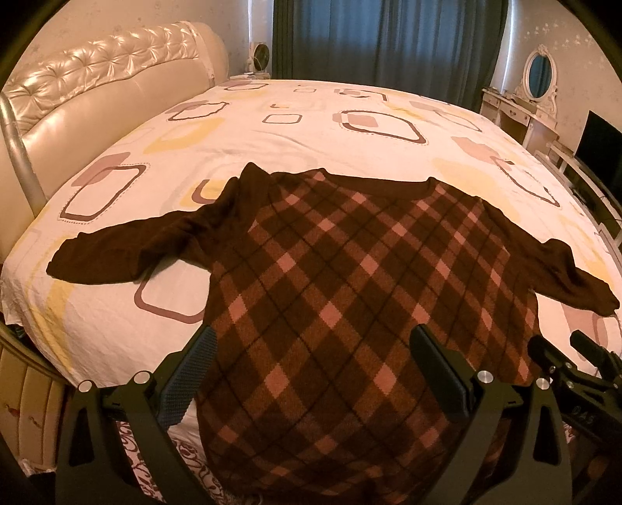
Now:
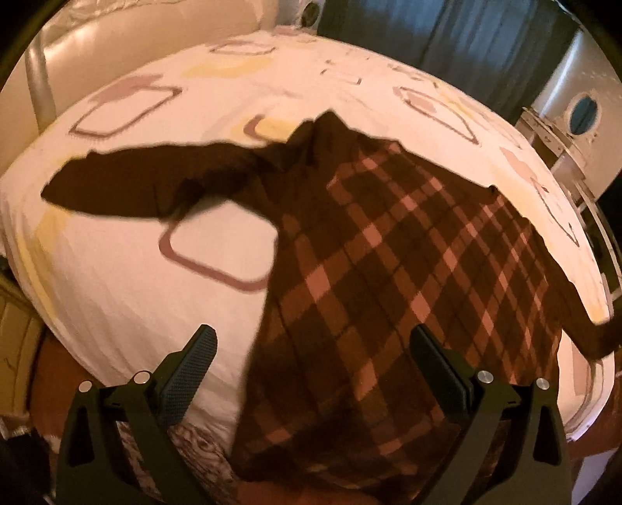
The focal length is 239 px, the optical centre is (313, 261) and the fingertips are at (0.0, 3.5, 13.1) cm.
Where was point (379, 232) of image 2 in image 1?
[293, 259]
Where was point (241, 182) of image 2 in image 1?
[183, 244]
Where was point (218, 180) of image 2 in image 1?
[168, 245]
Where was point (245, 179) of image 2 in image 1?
[185, 241]
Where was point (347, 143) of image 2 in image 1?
[265, 189]
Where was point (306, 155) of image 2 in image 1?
[234, 208]
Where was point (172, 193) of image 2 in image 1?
[136, 260]
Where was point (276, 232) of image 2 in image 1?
[209, 277]
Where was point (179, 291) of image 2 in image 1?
[148, 330]
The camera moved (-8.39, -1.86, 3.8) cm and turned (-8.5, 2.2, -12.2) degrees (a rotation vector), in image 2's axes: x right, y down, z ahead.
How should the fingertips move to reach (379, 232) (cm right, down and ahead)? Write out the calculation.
Same point in image 1: (293, 259)
Lens distortion: small
Without the rotation = (293, 259) rotated by (8.5, -2.2, 12.2) degrees = (288, 218)
Parallax in x = 288 - 379 = -91 px
Pixels from centre = 288 - 313 = -25 px
Depth = (focal length · move right - pixels from centre · move ahead) / parallax = (239 · (-8.39) - (-25) · 3.8) / (-91) = (-2005.21 - (-95)) / (-91) = -1910.21 / (-91) = 21.0 cm
Right of the camera ≈ 6.1 cm
Down from the camera ≈ -2.6 cm
From the fingertips = (right, down, depth) - fingertips = (6.1, -2.6, 21.0) - (0.0, 3.5, 13.1) = (6.1, -6.1, 7.9) cm
Is that point where the fingertips would close? no
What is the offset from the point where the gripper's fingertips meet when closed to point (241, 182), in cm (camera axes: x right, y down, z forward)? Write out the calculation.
Same point in image 1: (183, 244)
Lens distortion: too large to triangulate
Depth by eye ≈ 19.3 cm
Right of the camera ≈ -6.2 cm
Down from the camera ≈ -6.8 cm
From the fingertips = (right, down, depth) - fingertips = (-6.2, -6.8, 19.3) - (0.0, 3.5, 13.1) = (-6.2, -10.3, 6.2) cm
Is that point where the fingertips would close? no
